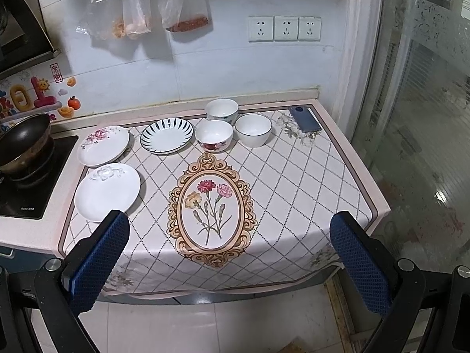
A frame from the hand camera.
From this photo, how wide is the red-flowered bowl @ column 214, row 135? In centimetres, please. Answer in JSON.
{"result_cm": 12.3}
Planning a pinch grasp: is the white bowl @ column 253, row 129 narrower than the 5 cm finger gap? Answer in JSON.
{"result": false}
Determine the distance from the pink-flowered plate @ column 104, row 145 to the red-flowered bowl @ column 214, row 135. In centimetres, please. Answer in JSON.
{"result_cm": 41.4}
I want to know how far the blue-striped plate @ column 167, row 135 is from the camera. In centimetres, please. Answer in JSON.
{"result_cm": 82.1}
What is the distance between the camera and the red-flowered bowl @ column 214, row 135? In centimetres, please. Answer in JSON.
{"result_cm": 75.8}
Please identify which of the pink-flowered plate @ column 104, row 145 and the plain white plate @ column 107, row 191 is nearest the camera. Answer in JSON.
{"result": "plain white plate"}
